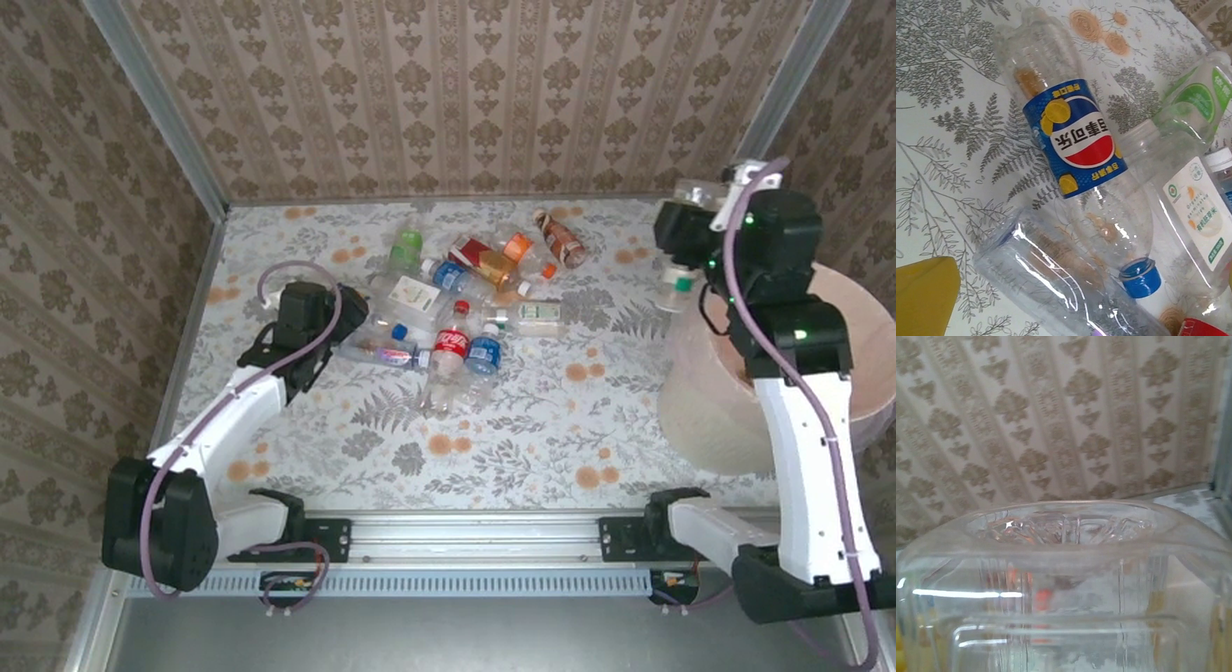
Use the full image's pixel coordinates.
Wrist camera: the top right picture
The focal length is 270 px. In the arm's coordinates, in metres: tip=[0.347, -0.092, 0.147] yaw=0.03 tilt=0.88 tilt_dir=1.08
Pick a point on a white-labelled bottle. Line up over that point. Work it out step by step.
White-labelled bottle: at (1198, 217)
Where the gripper would land: (1003, 258)
Error right in the image ≈ 0.158 m
Error up in the image ≈ 0.032 m
Image right, in the arm's axes = (cos(yaw), sin(yaw)) = (cos(0.03), sin(0.03)) = (1.000, 0.030)
Image up, in the arm's axes = (-sin(yaw), cos(yaw)) = (-0.030, 1.000)
Move = error right × image right + error up × image up = 0.158 × (1.000, 0.030) + 0.032 × (-0.030, 1.000) = (0.157, 0.037) m
Goal = tip + move = (0.347, -0.092) + (0.157, 0.037) = (0.504, -0.055) m
Distance to move = √(0.157² + 0.037²) = 0.161 m
Lined up to begin with (within 0.02 m)? 0.161 ≥ 0.02, so no
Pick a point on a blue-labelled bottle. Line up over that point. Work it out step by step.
Blue-labelled bottle: at (1072, 139)
Where the gripper would land: (1003, 258)
Error right in the image ≈ 0.029 m
Error up in the image ≈ 0.080 m
Image right, in the arm's axes = (cos(yaw), sin(yaw)) = (cos(0.03), sin(0.03)) = (1.000, 0.030)
Image up, in the arm's axes = (-sin(yaw), cos(yaw)) = (-0.030, 1.000)
Move = error right × image right + error up × image up = 0.029 × (1.000, 0.030) + 0.080 × (-0.030, 1.000) = (0.027, 0.081) m
Goal = tip + move = (0.347, -0.092) + (0.027, 0.081) = (0.374, -0.011) m
Distance to move = √(0.027² + 0.081²) = 0.085 m
Lined up to begin with (within 0.02 m)? 0.085 ≥ 0.02, so no
